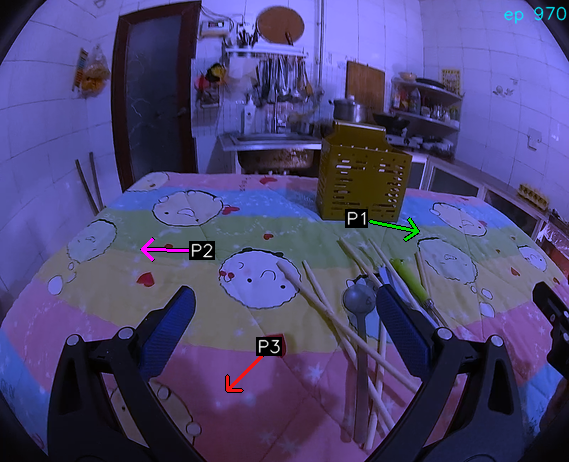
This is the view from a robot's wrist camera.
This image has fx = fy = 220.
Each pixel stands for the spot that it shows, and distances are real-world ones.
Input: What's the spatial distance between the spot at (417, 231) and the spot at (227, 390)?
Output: about 14.7 inches
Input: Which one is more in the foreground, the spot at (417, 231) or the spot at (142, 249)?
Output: the spot at (142, 249)
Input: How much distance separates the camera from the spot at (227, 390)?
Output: about 5.1 inches
